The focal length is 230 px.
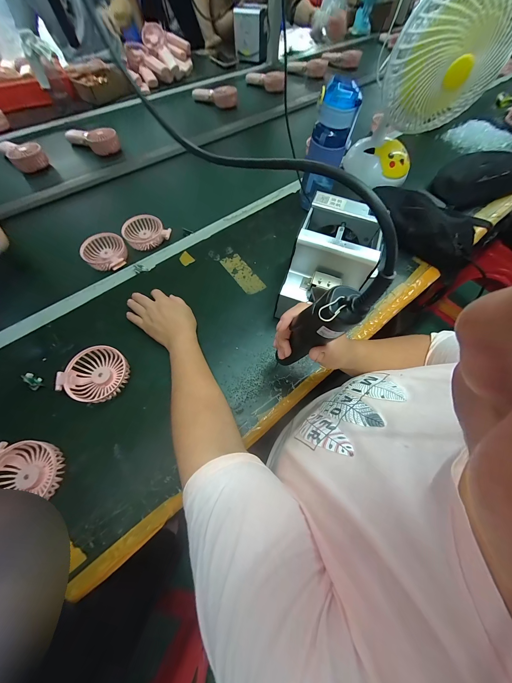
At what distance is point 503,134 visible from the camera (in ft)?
2.448

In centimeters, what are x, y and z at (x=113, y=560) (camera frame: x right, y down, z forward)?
(-18.0, 27.8, 29.4)

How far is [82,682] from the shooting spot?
0.331 metres

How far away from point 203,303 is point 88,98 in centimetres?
88.7

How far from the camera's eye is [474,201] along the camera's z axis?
1.935ft

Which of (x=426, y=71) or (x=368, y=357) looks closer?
(x=368, y=357)

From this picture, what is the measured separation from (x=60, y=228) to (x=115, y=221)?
0.145 meters

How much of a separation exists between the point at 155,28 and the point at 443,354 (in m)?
1.418

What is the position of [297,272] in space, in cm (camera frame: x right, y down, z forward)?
(7.0, -11.7, 39.6)

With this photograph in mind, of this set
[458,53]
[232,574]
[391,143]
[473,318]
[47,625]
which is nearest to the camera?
[473,318]

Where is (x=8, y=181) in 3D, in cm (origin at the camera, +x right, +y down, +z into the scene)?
(-67.6, -43.7, 63.1)

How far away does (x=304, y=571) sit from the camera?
15.5 cm

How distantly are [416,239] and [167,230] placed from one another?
1.803ft

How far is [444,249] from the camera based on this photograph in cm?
49.7

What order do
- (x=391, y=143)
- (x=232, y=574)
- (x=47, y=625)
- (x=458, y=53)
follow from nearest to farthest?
1. (x=232, y=574)
2. (x=47, y=625)
3. (x=458, y=53)
4. (x=391, y=143)

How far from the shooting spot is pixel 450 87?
0.456 m

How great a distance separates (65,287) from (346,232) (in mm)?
749

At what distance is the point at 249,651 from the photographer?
5.22 inches

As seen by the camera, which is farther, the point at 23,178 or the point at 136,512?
the point at 23,178

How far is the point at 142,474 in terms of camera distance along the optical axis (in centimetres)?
33.7

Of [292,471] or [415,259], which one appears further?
[415,259]

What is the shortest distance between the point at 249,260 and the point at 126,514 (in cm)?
48.1

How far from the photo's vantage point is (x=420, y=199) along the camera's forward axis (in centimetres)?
54.8
